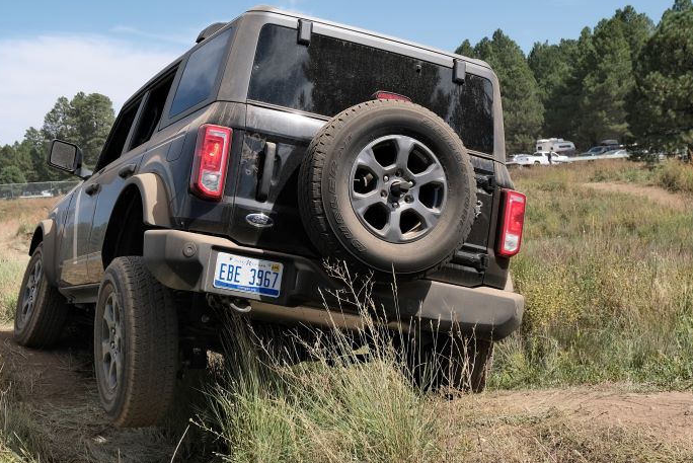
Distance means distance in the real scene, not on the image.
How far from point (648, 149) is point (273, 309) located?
1212 inches

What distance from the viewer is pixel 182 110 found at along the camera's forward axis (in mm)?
4223

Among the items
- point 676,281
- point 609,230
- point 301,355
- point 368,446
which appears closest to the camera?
point 368,446

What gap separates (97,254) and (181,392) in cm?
94

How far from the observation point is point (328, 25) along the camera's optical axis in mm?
4034

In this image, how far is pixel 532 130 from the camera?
60.1 metres

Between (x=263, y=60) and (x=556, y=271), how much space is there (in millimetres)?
4349

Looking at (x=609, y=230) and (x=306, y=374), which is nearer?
(x=306, y=374)

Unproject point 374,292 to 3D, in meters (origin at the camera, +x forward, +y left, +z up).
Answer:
(3.63, -0.12, -0.27)

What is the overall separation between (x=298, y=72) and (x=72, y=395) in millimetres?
2994

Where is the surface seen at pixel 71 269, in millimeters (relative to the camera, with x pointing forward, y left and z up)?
(5468, 1853, -259)

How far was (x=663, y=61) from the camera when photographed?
102 ft

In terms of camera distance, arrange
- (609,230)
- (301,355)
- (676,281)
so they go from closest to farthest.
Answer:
1. (301,355)
2. (676,281)
3. (609,230)

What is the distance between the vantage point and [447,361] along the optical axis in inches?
176

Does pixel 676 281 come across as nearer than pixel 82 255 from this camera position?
No

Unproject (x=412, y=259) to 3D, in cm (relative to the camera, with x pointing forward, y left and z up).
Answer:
(351, -28, -12)

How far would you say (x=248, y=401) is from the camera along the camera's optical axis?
3781 mm

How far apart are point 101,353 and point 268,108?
145cm

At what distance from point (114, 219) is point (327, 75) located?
4.66 feet

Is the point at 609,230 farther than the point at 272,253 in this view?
Yes

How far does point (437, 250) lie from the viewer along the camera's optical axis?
3.55m

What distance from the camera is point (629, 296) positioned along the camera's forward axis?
21.0ft

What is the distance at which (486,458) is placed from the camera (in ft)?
10.5
